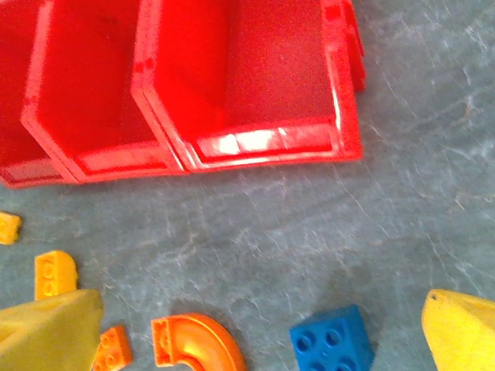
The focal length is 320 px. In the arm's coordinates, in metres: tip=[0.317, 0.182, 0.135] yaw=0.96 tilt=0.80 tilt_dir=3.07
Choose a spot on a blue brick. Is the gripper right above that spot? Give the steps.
Blue brick: pixel (330, 342)
Where the gripper would land: (352, 277)
Gap right in the picture ≈ -0.004 m
Gap up in the picture ≈ -0.029 m
Picture right, in the arm's axes = (cos(yaw), sin(yaw)) = (cos(0.96), sin(0.96)) = (0.574, 0.819)
Picture up, in the arm's axes = (-sin(yaw), cos(yaw)) = (-0.819, 0.574)
Move = gap right * picture right + gap up * picture up = -0.004 * (0.574, 0.819) + (-0.029) * (-0.819, 0.574) = (0.021, -0.020) m
Target = tip + move = (0.317, 0.182) + (0.021, -0.020) = (0.338, 0.162) m
Length of the move = sqrt(0.021^2 + (-0.020)^2) = 0.029 m
Lined up (within 0.02 m)? 0.029 >= 0.02, so no
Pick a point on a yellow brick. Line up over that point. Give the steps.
Yellow brick: pixel (56, 271)
Where the gripper would land: (352, 277)
Gap right in the picture ≈ -0.261 m
Gap up in the picture ≈ -0.002 m
Picture right, in the arm's axes = (cos(yaw), sin(yaw)) = (cos(0.96), sin(0.96)) = (0.574, 0.819)
Picture up, in the arm's axes = (-sin(yaw), cos(yaw)) = (-0.819, 0.574)
Move = gap right * picture right + gap up * picture up = -0.261 * (0.574, 0.819) + (-0.002) * (-0.819, 0.574) = (-0.148, -0.215) m
Target = tip + move = (0.317, 0.182) + (-0.148, -0.215) = (0.169, -0.033) m
Length of the move = sqrt((-0.148)^2 + (-0.215)^2) = 0.261 m
Lined up to begin with (within 0.02 m)? 0.261 >= 0.02, so no
